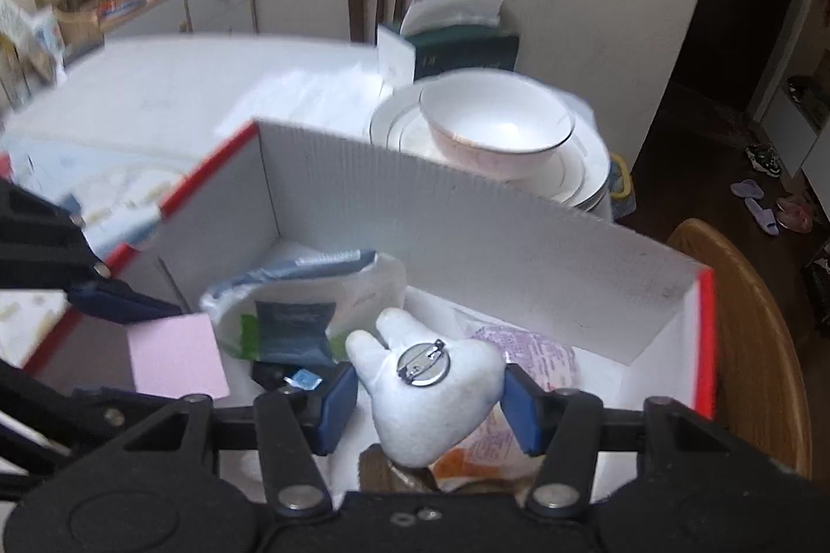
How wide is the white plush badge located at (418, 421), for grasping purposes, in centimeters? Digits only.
4.1
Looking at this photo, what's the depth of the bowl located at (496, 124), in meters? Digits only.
0.333
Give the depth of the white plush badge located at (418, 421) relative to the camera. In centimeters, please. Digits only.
12.8
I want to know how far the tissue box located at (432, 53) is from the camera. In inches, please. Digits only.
16.2
